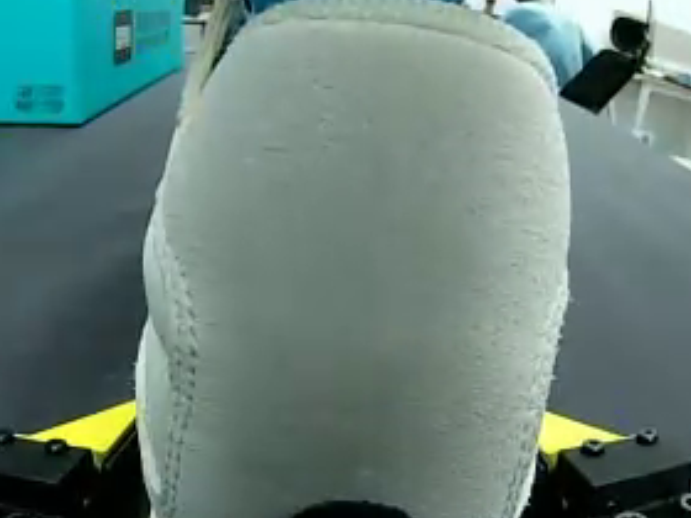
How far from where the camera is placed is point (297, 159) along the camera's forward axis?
5.3 centimetres

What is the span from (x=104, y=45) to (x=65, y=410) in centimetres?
40.8

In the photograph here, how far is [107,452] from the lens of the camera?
0.256 ft

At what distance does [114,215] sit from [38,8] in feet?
0.80

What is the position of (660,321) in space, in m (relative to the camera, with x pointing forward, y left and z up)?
(0.226, -0.157, -0.035)

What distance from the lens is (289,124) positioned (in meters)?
0.05

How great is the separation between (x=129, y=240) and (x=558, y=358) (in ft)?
0.67

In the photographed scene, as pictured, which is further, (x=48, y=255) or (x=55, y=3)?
(x=55, y=3)

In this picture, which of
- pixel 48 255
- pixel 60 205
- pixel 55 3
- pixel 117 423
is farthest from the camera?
pixel 55 3

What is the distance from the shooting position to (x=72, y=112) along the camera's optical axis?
39.7 centimetres

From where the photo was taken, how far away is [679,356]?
201 millimetres

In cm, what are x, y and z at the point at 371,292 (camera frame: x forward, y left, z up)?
(5.3, -0.3, -0.3)

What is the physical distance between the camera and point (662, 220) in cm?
35.6

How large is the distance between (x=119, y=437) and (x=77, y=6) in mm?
412

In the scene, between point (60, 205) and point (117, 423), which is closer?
point (117, 423)

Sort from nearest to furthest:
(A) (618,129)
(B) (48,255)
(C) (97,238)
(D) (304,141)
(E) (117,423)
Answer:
1. (D) (304,141)
2. (E) (117,423)
3. (B) (48,255)
4. (C) (97,238)
5. (A) (618,129)

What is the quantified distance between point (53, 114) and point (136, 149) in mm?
110

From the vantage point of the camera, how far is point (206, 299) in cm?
5.6

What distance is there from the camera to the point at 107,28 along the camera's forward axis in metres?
0.43

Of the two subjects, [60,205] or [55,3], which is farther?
[55,3]

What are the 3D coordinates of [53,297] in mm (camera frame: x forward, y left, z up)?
(192, 121, -18)

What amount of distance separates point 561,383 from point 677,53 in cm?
384.2

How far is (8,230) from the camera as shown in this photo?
0.23 m
